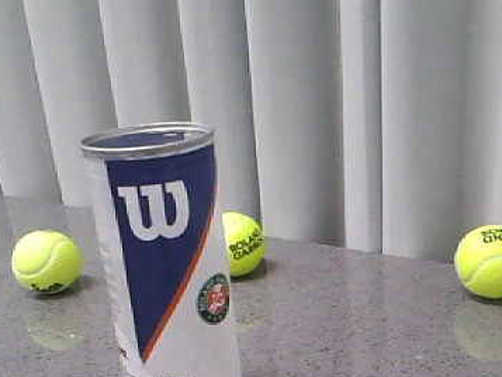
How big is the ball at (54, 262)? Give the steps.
Real size ≈ 6.6 cm
Endpoints: (11, 262), (80, 262)
Apparent size = 80 − 11 = 69 px
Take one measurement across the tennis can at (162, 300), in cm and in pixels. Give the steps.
Real size ≈ 6.5 cm
Endpoints: (113, 306), (229, 292)
Apparent size = √((229 − 113)² + (306 − 292)²) = 117 px
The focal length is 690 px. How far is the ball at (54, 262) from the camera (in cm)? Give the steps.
Distance = focal length × real size ÷ apparent size = 690 × 6.6 ÷ 69 = 66.0 cm
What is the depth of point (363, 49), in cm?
67.2
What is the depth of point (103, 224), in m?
0.368
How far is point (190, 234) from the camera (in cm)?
36.2
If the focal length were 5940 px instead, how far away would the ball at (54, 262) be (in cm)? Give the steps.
Distance = focal length × real size ÷ apparent size = 5940 × 6.6 ÷ 69 = 568.2 cm
